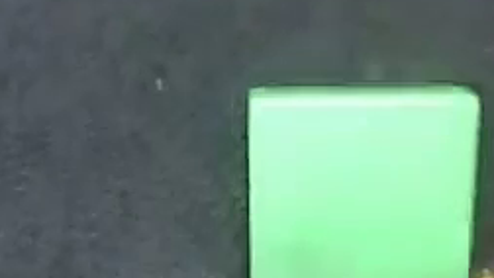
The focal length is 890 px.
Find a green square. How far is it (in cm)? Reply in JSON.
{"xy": [361, 200], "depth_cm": 13.3}
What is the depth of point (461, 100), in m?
0.131
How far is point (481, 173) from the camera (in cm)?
14.6
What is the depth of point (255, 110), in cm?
13.0
